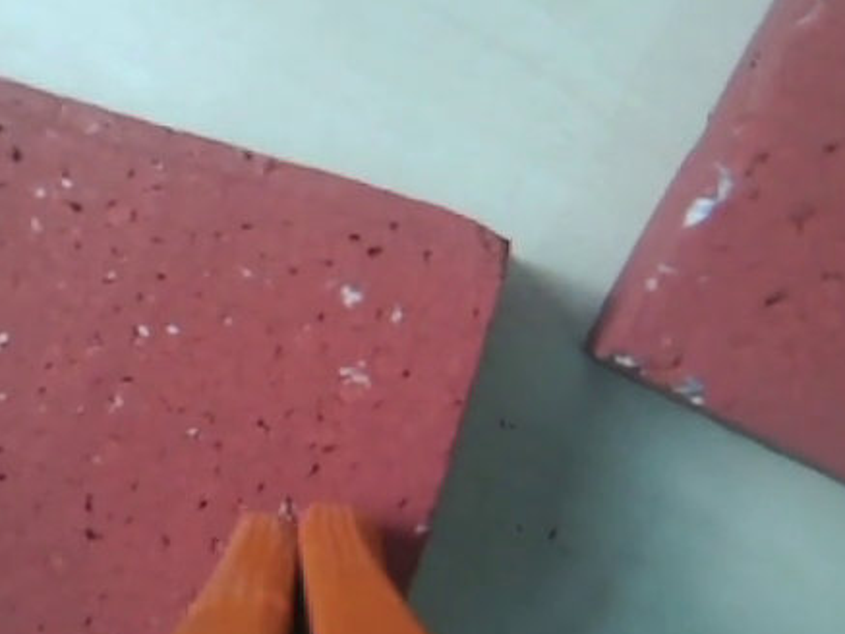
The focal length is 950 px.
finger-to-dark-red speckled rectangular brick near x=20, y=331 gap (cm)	5.5
